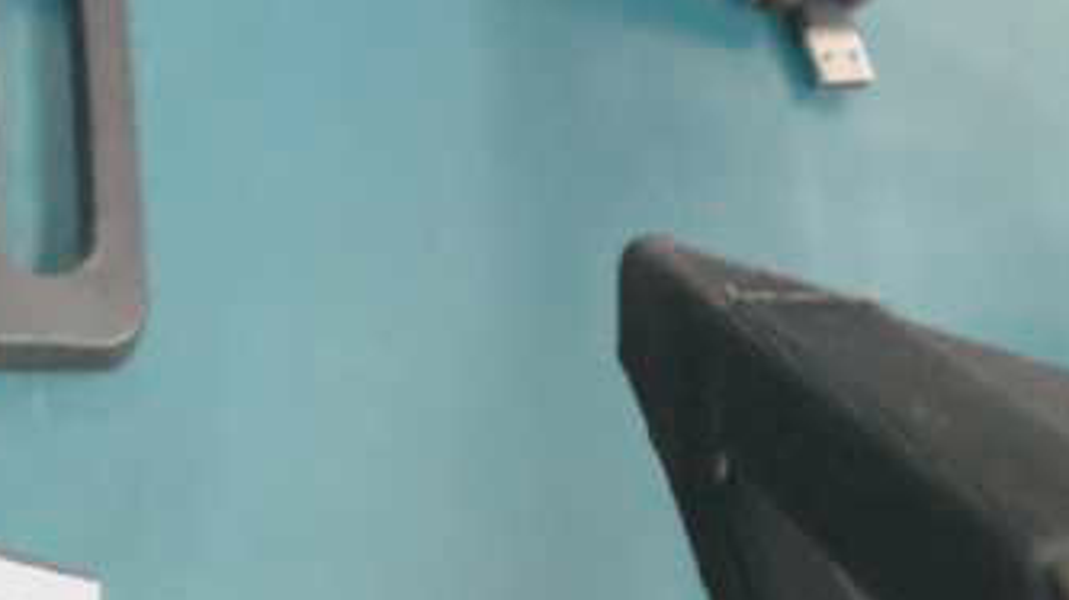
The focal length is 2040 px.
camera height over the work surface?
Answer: Around 30.3 cm.
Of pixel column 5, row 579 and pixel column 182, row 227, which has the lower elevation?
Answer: Pixel column 182, row 227.
